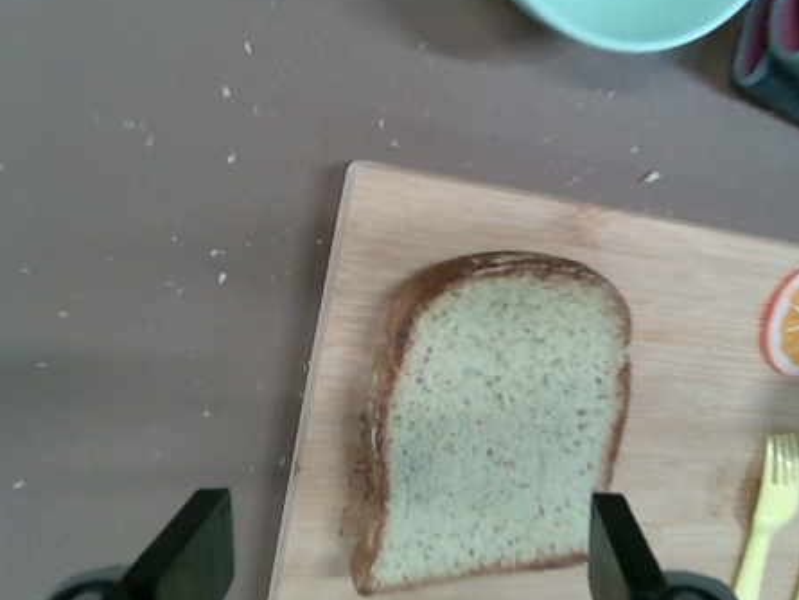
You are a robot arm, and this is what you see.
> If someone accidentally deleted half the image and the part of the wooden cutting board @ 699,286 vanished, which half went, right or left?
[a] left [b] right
[b]
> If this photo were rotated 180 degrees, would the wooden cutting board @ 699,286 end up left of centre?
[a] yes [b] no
[a]
